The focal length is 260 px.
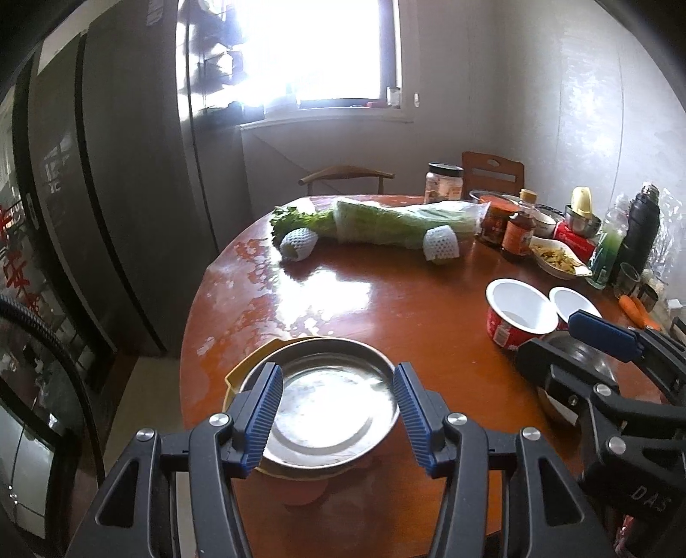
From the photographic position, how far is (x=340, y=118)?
3.690 ft

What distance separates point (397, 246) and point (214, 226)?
2.361 feet

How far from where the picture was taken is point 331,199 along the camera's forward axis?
735 millimetres

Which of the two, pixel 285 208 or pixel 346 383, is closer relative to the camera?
pixel 346 383

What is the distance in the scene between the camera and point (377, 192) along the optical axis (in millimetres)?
1349

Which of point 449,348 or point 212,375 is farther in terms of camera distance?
point 449,348

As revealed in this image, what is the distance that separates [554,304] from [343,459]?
0.329 meters

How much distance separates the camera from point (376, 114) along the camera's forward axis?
1.120 metres

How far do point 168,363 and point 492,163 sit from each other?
204.2 centimetres

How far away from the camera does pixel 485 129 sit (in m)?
1.145

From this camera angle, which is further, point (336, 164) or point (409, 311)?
point (336, 164)

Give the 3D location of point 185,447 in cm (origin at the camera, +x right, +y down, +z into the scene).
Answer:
(-5.0, 4.8, 6.5)

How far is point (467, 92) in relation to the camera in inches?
39.53

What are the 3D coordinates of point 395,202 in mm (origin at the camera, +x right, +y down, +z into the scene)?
(160, -282, 713)

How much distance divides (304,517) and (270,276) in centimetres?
35.0

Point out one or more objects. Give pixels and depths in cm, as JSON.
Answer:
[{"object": "yellow plate", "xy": [237, 374], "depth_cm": 21.9}, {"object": "steel plate", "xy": [330, 408], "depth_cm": 21.0}, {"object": "wrapped cabbage", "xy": [399, 219], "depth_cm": 43.9}, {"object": "round wooden table", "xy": [386, 309], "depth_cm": 35.5}]

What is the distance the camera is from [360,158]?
1264 millimetres

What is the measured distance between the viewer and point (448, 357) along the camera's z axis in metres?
0.286
